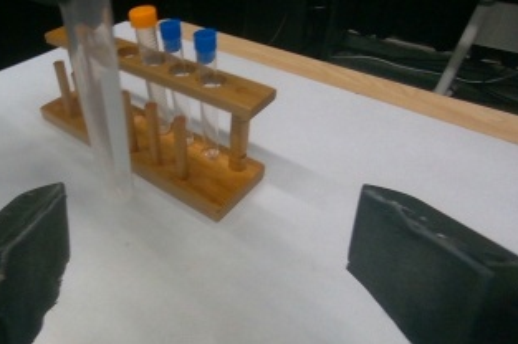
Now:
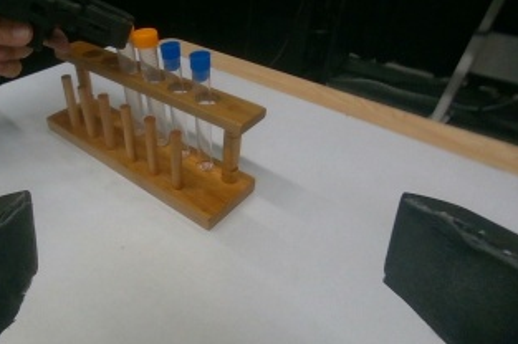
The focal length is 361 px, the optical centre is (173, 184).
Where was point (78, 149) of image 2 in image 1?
[75, 140]
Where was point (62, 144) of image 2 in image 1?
[57, 135]
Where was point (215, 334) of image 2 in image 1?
[231, 335]
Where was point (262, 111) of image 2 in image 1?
[272, 93]
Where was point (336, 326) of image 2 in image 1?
[360, 322]
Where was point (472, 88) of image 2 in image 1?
[475, 61]
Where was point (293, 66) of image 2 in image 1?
[292, 45]
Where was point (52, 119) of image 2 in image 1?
[46, 109]
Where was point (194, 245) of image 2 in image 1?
[203, 239]
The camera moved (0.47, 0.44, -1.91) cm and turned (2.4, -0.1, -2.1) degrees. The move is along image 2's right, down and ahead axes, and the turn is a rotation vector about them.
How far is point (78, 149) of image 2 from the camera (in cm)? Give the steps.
In image 1: (75, 140)
Lens distortion: small
Corrected for the turn = (75, 140) rotated by (-2.4, 0.1, 2.1) degrees = (78, 152)
Disparity in y = 152 - 149 = 3 px, too small to triangulate
Depth ≈ 38.9 cm
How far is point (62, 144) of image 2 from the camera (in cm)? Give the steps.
In image 1: (57, 135)
Lens distortion: small
Corrected for the turn = (57, 135) rotated by (-2.4, 0.1, 2.1) degrees = (60, 146)
Disparity in x = 60 - 62 = -2 px, too small to triangulate
Depth ≈ 39.7 cm
